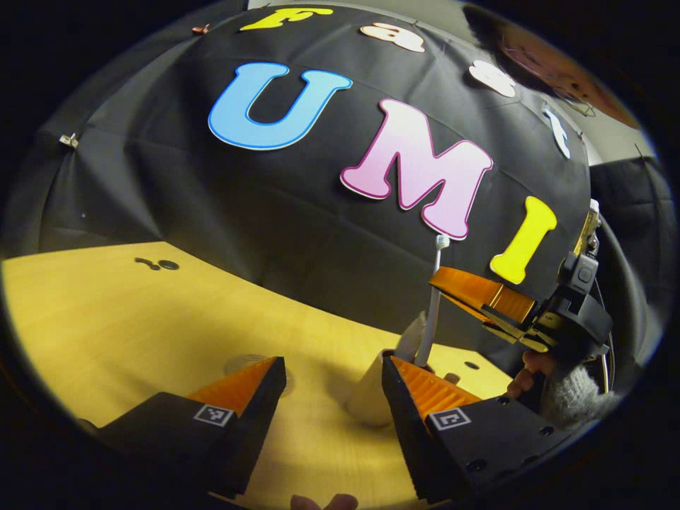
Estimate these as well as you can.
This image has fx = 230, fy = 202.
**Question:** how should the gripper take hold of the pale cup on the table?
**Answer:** Close gently around its sides and keep it upright so it doesn't tip.

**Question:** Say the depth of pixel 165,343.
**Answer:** 20.7 cm.

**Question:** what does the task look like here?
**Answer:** Handling a toothbrush at a cup

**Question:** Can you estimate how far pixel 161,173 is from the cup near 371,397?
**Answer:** 73.6 cm.

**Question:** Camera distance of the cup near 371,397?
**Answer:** 21.1 cm.

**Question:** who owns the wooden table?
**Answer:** Can't tell from the photo

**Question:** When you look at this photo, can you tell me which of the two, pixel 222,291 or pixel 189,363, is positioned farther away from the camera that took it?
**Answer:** Pixel 222,291.

